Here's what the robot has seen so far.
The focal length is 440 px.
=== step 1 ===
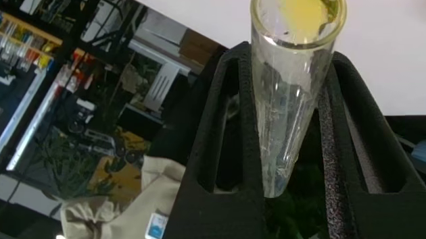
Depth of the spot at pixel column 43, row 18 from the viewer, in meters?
2.78m
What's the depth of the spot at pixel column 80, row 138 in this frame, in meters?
2.73m
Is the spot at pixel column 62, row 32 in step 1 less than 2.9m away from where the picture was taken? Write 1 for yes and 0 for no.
1
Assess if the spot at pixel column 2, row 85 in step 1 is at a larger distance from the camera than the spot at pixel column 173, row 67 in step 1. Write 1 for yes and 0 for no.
1
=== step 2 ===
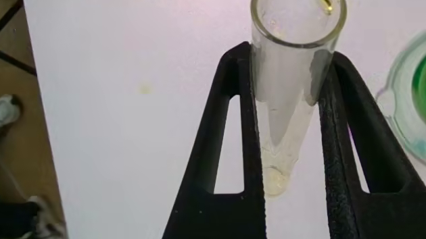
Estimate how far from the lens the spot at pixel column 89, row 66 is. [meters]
0.44m
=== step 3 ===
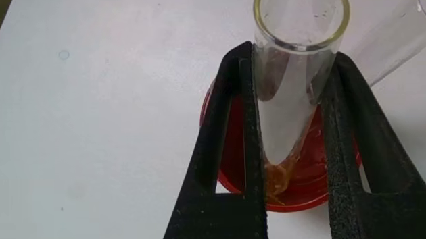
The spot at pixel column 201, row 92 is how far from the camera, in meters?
0.32m
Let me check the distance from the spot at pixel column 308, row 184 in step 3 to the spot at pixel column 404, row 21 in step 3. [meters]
0.09m
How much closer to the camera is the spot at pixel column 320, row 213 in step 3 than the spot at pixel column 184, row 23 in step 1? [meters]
0.19m
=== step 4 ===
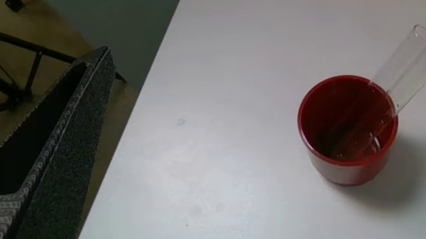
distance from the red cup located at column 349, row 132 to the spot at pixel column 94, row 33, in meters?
0.76m
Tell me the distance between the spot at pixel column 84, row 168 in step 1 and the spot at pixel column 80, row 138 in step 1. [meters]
1.00m
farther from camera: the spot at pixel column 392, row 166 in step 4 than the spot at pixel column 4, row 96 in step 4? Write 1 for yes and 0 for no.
0
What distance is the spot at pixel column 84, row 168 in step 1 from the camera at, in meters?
3.66m
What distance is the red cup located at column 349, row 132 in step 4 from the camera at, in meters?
0.41m
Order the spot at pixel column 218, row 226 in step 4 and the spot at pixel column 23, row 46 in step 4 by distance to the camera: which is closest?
the spot at pixel column 218, row 226 in step 4
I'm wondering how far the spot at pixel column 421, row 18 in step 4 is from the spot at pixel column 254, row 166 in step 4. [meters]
0.26m
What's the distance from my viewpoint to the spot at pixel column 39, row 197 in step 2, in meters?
1.94m
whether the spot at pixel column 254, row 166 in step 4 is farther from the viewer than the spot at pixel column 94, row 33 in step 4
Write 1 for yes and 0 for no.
0
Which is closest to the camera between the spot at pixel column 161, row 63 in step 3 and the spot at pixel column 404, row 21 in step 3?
the spot at pixel column 404, row 21 in step 3
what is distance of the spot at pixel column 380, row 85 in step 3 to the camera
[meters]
0.29m
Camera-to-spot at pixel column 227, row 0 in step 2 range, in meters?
0.34m
